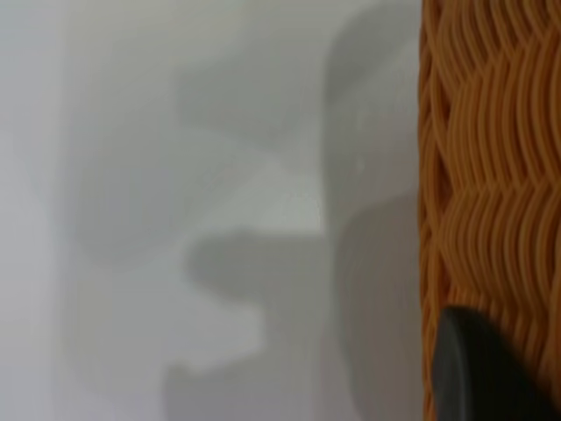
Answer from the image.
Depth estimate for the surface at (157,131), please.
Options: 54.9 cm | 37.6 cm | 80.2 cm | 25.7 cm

25.7 cm

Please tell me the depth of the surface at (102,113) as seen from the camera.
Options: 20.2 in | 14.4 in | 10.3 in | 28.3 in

10.3 in

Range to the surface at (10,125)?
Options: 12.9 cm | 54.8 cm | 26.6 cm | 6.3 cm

26.6 cm

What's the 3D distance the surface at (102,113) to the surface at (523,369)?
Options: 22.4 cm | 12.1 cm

22.4 cm

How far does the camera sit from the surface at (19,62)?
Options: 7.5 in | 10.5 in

10.5 in

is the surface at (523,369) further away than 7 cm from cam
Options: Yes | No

Yes

